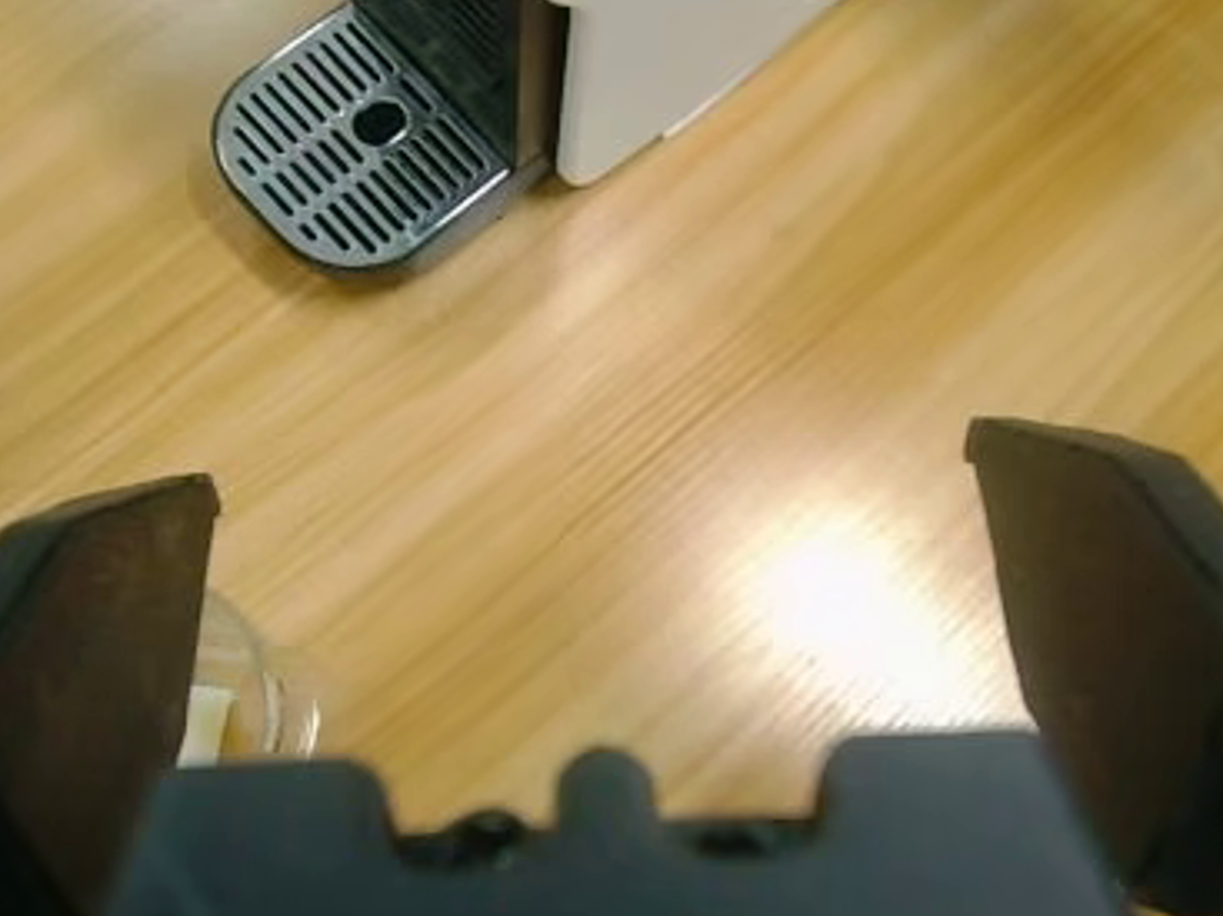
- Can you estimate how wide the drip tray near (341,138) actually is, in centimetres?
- 8.3 centimetres.
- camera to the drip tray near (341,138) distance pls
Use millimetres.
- 328 millimetres.
